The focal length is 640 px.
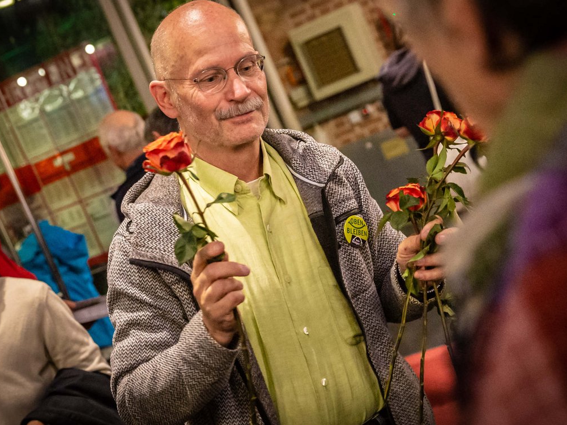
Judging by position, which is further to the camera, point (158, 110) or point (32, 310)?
point (158, 110)

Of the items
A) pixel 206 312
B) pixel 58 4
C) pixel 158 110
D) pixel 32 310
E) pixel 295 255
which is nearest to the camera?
pixel 206 312

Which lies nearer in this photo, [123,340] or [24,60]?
[123,340]

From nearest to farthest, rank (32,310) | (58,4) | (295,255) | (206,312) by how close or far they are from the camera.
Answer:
1. (206,312)
2. (295,255)
3. (32,310)
4. (58,4)

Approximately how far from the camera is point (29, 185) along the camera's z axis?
18.4ft

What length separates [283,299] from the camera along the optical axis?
1666 millimetres

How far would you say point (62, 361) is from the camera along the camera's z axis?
2.66m

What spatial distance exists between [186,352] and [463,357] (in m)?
0.97

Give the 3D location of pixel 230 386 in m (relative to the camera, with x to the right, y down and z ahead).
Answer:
(-0.13, 0.43, 1.59)

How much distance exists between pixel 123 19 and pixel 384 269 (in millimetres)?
4201

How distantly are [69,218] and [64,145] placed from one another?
0.65 metres

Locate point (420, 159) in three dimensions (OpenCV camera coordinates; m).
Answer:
(0.98, -0.38, 4.56)

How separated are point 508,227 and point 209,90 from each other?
4.20 ft

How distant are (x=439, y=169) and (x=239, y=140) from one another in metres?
0.55

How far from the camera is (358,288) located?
5.65 feet

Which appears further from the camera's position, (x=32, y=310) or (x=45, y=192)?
(x=45, y=192)

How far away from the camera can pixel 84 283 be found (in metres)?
5.19

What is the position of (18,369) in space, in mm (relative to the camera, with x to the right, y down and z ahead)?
(-1076, 637, 2593)

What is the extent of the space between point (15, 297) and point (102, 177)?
3015mm

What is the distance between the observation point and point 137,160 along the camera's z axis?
3387 mm

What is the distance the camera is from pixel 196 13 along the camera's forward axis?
5.65 ft

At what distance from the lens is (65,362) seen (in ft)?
8.72

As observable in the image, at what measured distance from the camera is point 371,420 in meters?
1.68
